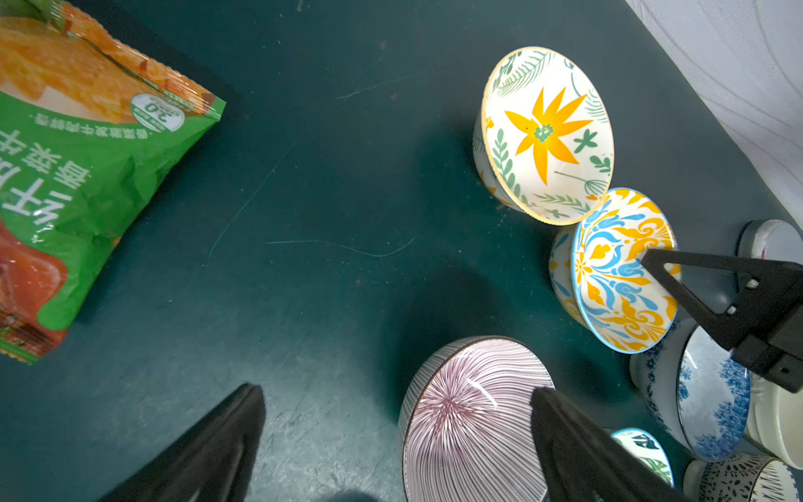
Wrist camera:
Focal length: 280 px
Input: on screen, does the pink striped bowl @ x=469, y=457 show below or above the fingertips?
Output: Below.
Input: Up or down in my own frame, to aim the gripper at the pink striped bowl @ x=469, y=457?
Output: Down.
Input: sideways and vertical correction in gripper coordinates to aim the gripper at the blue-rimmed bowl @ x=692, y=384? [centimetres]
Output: Right 27.5 cm, then down 13.9 cm.
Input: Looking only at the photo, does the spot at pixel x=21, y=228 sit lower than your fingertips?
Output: No.
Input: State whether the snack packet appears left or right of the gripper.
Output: Left.
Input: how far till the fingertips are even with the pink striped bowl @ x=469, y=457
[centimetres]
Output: About 5.1 cm.
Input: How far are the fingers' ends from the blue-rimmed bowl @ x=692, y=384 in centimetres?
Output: About 32.9 cm.
